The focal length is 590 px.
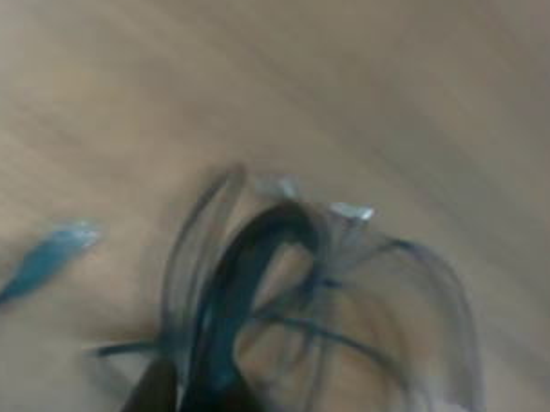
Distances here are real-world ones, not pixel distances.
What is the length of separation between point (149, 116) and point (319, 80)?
0.355ft

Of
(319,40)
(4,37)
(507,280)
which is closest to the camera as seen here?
(4,37)

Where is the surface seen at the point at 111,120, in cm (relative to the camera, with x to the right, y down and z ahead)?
(-7.9, -4.1, 27.4)

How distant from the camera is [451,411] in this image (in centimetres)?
40.4

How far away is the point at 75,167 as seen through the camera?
0.264 metres

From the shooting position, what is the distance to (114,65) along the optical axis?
0.274m

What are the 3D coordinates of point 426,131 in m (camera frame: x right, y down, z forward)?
(0.095, -0.049, 0.390)

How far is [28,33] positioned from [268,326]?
0.194 m

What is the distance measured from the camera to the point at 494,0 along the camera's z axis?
1.397 ft

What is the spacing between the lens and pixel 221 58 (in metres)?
0.307

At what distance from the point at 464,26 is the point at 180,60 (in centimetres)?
21.4

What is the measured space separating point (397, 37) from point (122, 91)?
18.6 centimetres

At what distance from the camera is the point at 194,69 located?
0.979 ft

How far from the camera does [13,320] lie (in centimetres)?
25.0

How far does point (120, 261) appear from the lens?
0.910 ft

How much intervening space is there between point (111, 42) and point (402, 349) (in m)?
0.253

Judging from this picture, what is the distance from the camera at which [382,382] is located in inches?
14.60

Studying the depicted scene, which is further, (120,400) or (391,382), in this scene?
(391,382)

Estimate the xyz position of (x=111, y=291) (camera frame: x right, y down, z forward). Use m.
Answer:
(-0.079, 0.041, 0.275)

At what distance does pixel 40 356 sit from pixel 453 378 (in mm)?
269

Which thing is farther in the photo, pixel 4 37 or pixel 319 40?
pixel 319 40

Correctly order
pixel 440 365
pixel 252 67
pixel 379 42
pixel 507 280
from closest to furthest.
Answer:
pixel 252 67
pixel 379 42
pixel 440 365
pixel 507 280

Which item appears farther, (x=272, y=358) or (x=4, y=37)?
(x=272, y=358)
